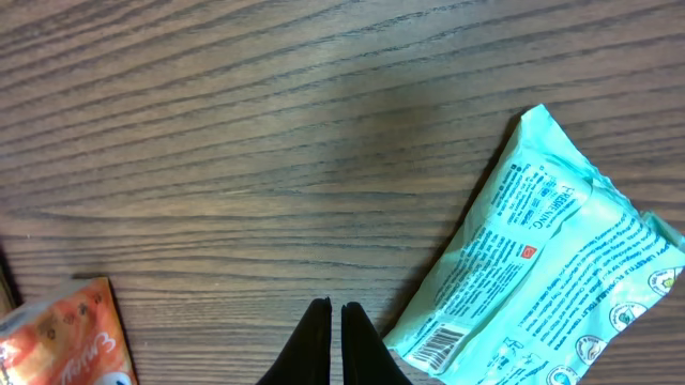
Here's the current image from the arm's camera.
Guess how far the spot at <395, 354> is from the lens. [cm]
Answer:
Roughly 17.4cm.
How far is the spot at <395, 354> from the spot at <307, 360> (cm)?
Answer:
Close to 12.8cm.
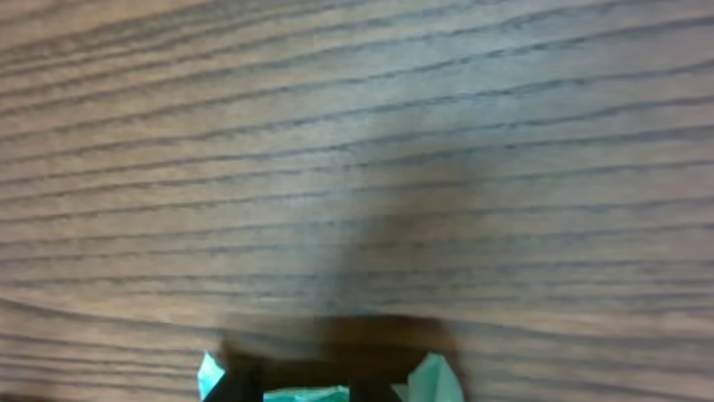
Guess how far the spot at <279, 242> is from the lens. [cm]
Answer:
Roughly 17.1cm.
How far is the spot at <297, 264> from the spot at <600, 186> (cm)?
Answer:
Close to 9.1cm.
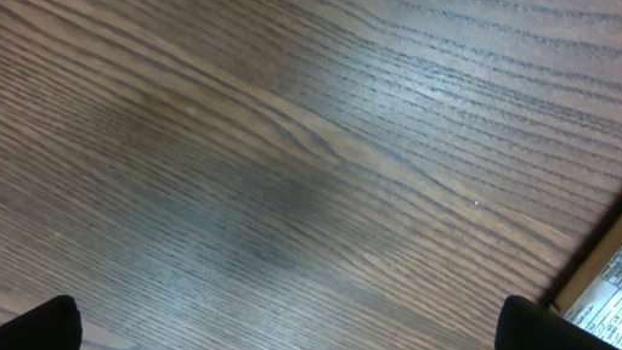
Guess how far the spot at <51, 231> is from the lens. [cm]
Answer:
Roughly 19.9cm.
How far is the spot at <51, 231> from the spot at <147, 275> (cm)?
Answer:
Close to 5.6cm.
